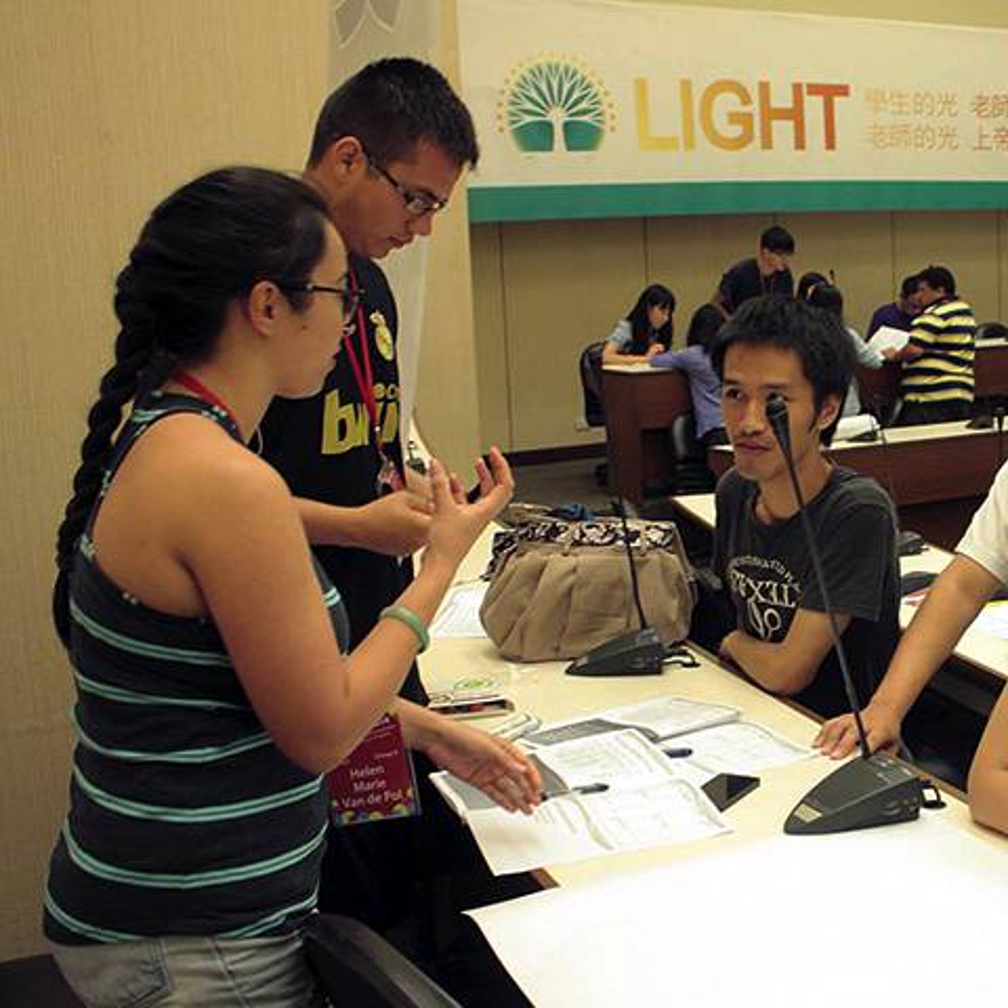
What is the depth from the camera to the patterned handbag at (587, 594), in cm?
237.5
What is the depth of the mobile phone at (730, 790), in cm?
173.5
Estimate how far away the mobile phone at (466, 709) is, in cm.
212.9
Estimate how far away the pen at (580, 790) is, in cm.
176.7
